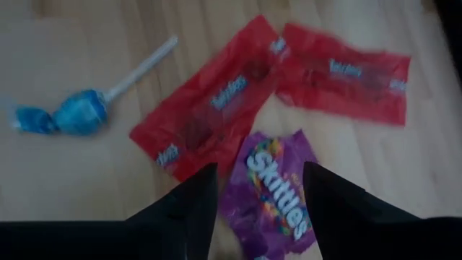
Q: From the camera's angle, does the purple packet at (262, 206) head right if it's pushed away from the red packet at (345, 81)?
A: no
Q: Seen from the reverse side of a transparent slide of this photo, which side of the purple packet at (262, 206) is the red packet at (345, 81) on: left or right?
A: left
